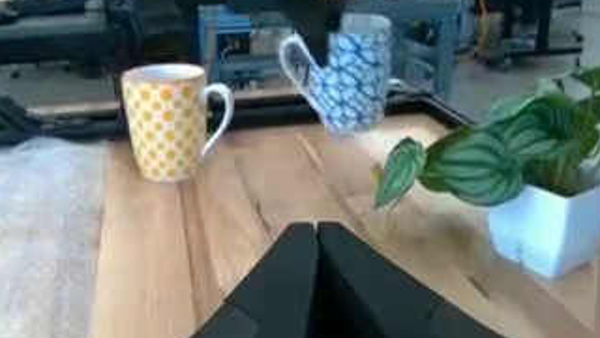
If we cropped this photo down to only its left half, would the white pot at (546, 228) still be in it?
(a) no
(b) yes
a
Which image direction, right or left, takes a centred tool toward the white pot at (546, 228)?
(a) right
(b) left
a
